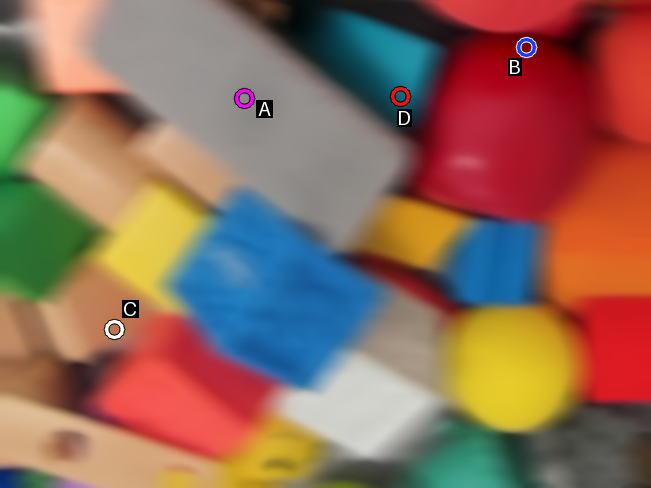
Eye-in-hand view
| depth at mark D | 32.8 centimeters. |
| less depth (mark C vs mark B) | Mark B. |
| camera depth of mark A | 31.0 centimeters. |
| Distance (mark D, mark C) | 17.6 centimeters. |
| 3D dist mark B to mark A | 11.0 centimeters. |
